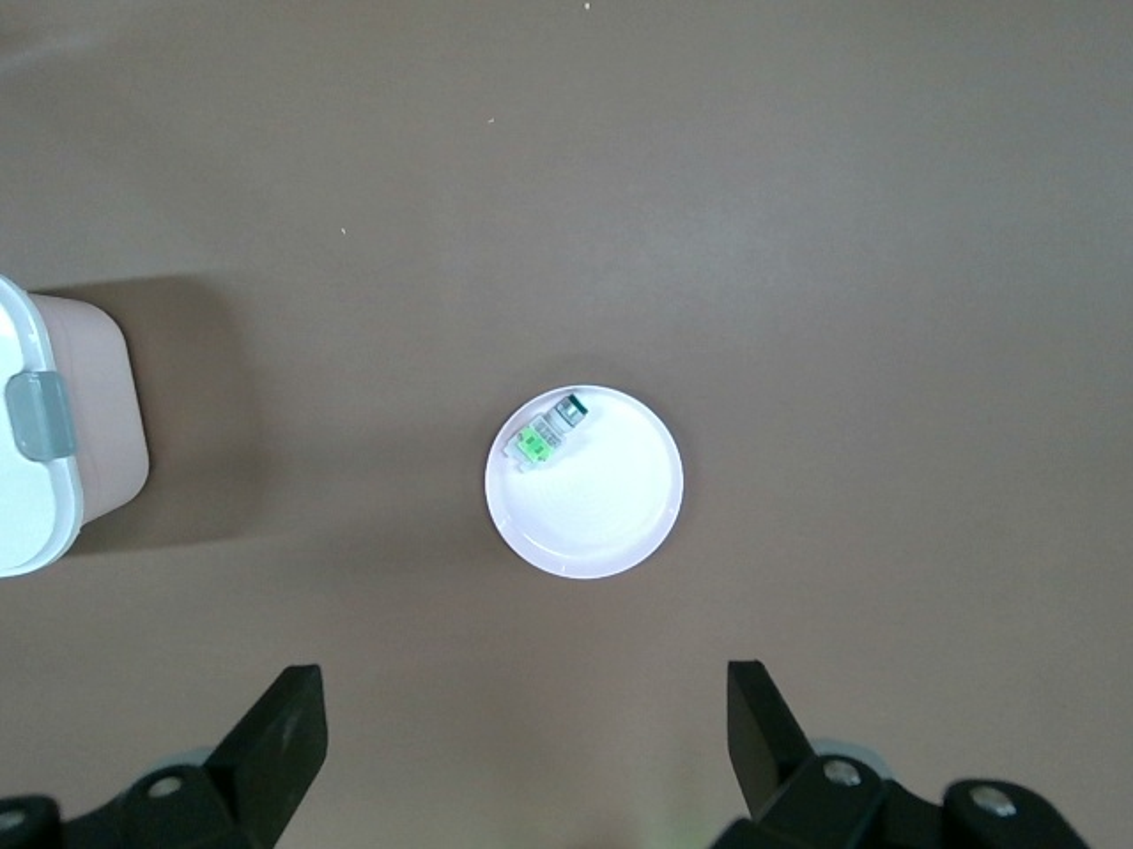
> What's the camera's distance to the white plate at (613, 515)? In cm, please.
65.9 centimetres.
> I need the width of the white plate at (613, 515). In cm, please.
18.4 centimetres.
